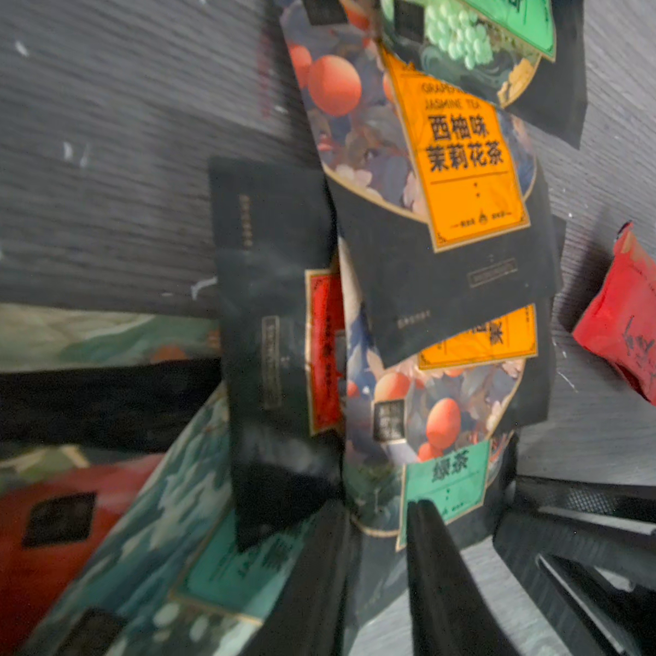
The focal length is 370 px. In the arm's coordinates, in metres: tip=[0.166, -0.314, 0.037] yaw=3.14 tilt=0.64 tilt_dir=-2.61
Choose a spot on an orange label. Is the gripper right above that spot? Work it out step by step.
Orange label: pixel (462, 154)
Going straight down, the gripper lands at: (367, 524)
Gap right in the picture ~ 0.030 m
Gap up in the picture ~ 0.089 m
Picture right, in the arm's axes = (cos(yaw), sin(yaw)) = (cos(3.14), sin(3.14)) = (-1.000, 0.002)
Picture up, in the arm's axes = (-sin(yaw), cos(yaw)) = (-0.002, -1.000)
Move = gap right * picture right + gap up * picture up = 0.030 * (-1.000, 0.002) + 0.089 * (-0.002, -1.000) = (-0.030, -0.089) m
Goal = tip + move = (0.166, -0.314) + (-0.030, -0.089) = (0.136, -0.403) m
Distance to move = sqrt((-0.030)**2 + (-0.089)**2) = 0.094 m
Lined up (within 0.02 m)? 0.094 >= 0.02, so no
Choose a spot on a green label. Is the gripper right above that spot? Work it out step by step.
Green label: pixel (448, 471)
Going straight down, the gripper lands at: (367, 524)
Gap right in the picture ~ 0.027 m
Gap up in the picture ~ 0.006 m
Picture right, in the arm's axes = (cos(yaw), sin(yaw)) = (cos(3.14), sin(3.14)) = (-1.000, 0.002)
Picture up, in the arm's axes = (-sin(yaw), cos(yaw)) = (-0.002, -1.000)
Move = gap right * picture right + gap up * picture up = 0.027 * (-1.000, 0.002) + 0.006 * (-0.002, -1.000) = (-0.027, -0.006) m
Goal = tip + move = (0.166, -0.314) + (-0.027, -0.006) = (0.139, -0.320) m
Distance to move = sqrt((-0.027)**2 + (-0.006)**2) = 0.028 m
Lined up (within 0.02 m)? 0.028 >= 0.02, so no
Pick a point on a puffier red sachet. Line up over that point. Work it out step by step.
Puffier red sachet: pixel (639, 323)
Going straight down, the gripper lands at: (367, 524)
Gap right in the picture ~ 0.157 m
Gap up in the picture ~ 0.033 m
Picture right, in the arm's axes = (cos(yaw), sin(yaw)) = (cos(3.14), sin(3.14)) = (-1.000, 0.002)
Picture up, in the arm's axes = (-sin(yaw), cos(yaw)) = (-0.002, -1.000)
Move = gap right * picture right + gap up * picture up = 0.157 * (-1.000, 0.002) + 0.033 * (-0.002, -1.000) = (-0.157, -0.033) m
Goal = tip + move = (0.166, -0.314) + (-0.157, -0.033) = (0.009, -0.347) m
Distance to move = sqrt((-0.157)**2 + (-0.033)**2) = 0.160 m
Lined up to begin with (within 0.02 m)? 0.160 >= 0.02, so no
